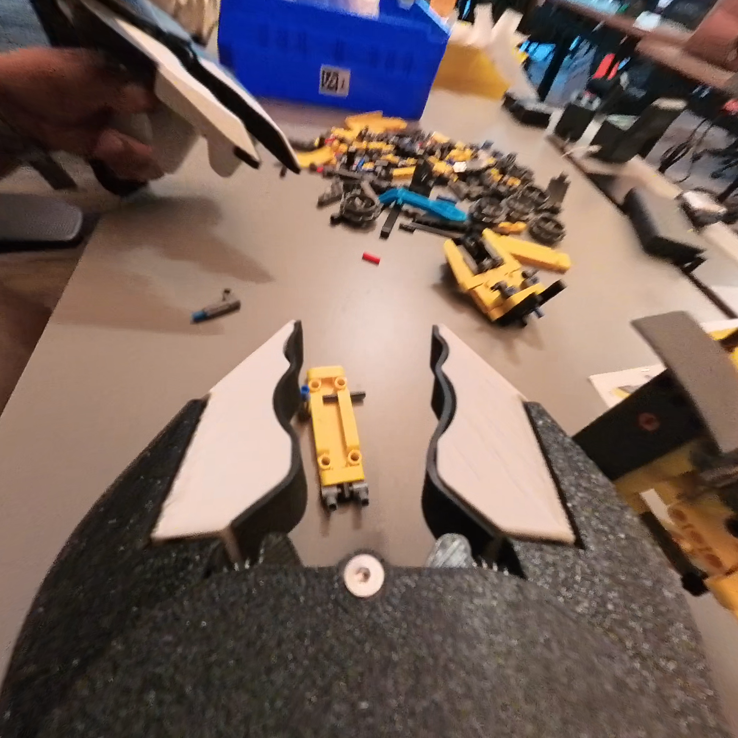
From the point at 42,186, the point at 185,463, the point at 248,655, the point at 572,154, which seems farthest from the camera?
the point at 572,154

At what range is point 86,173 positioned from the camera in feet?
0.998

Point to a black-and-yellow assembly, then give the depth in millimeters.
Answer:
[678,436], 127 millimeters

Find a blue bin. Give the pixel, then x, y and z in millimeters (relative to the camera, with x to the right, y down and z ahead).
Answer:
(330, 53), at (-49, -408, 426)

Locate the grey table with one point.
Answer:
(149,392)

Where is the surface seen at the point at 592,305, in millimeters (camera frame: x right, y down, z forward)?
(211, -61, 317)

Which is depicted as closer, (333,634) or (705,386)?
(333,634)

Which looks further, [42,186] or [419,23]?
[419,23]

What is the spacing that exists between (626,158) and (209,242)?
67.7 cm

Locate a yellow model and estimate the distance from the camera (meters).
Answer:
(497, 281), 0.285 meters

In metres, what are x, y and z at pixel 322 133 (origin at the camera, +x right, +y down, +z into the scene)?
(-0.059, -0.302, 0.426)

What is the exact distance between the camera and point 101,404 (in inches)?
7.43

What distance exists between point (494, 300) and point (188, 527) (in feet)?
0.874

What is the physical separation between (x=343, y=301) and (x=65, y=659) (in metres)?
0.237

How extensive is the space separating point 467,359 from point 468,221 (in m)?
0.311

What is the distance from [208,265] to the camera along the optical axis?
263 mm

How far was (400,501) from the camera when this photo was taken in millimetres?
186

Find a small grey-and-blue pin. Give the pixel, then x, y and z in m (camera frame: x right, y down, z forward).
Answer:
(215, 307), at (-0.103, -0.042, 0.230)

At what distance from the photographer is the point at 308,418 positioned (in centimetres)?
20.5

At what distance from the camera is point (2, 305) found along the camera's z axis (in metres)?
0.206

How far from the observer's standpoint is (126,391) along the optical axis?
0.195 m

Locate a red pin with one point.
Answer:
(370,258)

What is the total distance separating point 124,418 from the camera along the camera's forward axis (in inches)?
7.34
